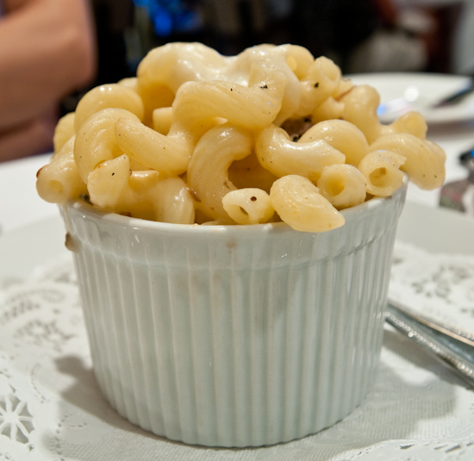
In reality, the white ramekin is 7.8 centimeters wide.
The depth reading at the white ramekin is 21.0 centimeters.
